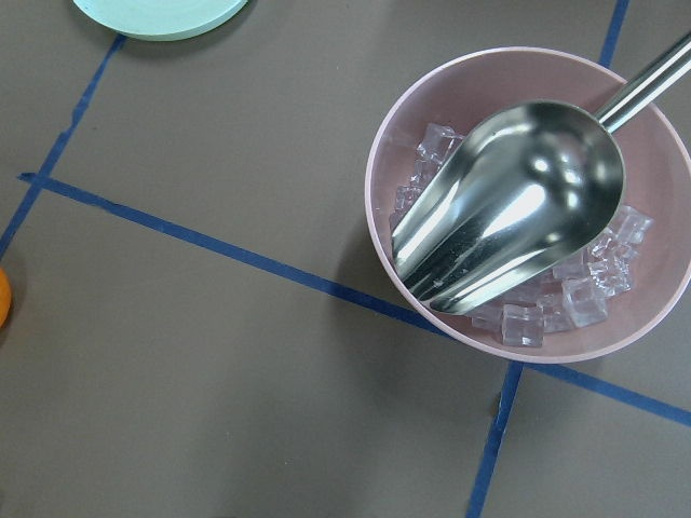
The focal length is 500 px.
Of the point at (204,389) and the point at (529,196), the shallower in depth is the point at (529,196).
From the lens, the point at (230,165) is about 40.8 centimetres away.
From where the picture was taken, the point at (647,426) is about 35.5 centimetres away.
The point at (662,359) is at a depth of 36.7 centimetres.
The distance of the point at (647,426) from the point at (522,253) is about 16.9 centimetres.
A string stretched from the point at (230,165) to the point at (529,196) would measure 23.3 centimetres.
